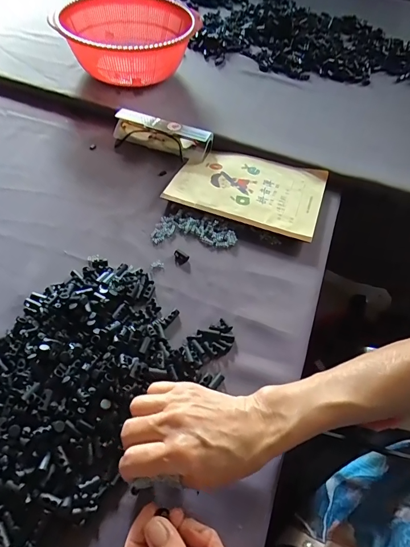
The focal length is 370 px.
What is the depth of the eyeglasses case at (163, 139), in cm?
56.8
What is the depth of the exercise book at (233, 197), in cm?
52.5
